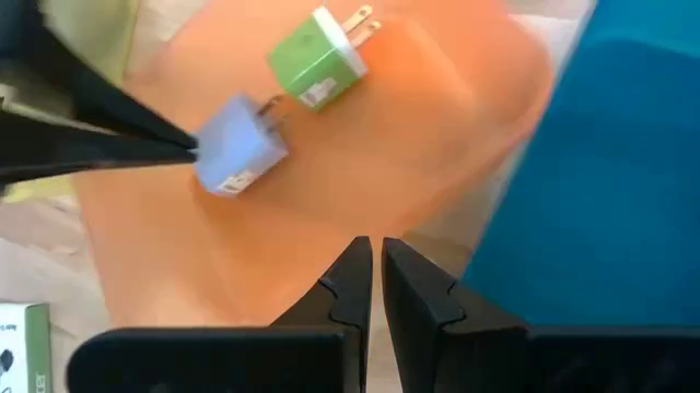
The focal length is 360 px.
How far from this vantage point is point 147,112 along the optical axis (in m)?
0.152

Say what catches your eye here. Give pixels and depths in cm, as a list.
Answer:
- green cube [317, 57]: 17.0 cm
- lilac cube [242, 153]: 18.7 cm

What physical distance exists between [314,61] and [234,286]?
143 mm

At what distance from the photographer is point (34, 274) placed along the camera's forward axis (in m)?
0.276

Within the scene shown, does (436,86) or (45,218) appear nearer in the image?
(436,86)

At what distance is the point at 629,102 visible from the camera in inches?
6.38

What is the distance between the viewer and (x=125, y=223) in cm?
25.1

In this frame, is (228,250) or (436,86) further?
(228,250)

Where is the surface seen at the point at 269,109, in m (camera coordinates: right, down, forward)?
(-0.047, -0.052, 0.214)

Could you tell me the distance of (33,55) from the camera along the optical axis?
12.3 cm

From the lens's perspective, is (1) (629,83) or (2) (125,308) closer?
(1) (629,83)

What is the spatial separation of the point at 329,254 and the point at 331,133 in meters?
0.070

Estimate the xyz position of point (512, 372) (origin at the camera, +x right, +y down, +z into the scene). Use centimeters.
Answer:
(1.9, 2.0, 4.1)

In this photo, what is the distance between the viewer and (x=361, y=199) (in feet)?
0.657

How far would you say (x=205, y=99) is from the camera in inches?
9.19

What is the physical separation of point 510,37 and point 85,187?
0.978 ft

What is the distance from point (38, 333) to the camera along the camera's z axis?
25.8cm

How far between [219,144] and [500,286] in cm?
16.3
